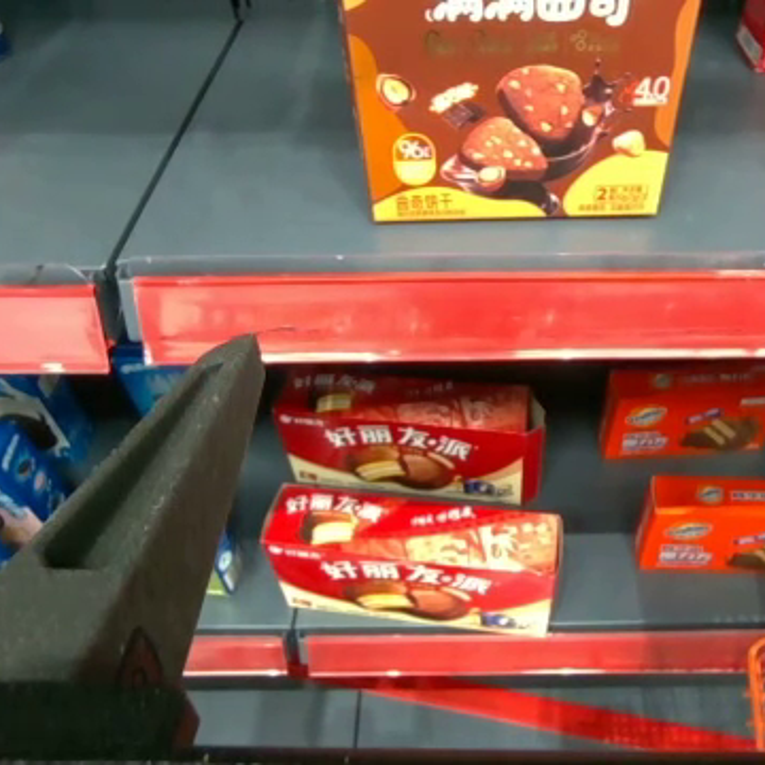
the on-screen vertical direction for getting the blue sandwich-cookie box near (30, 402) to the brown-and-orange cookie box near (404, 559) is down
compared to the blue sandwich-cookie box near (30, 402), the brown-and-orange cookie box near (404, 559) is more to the right in this shot.
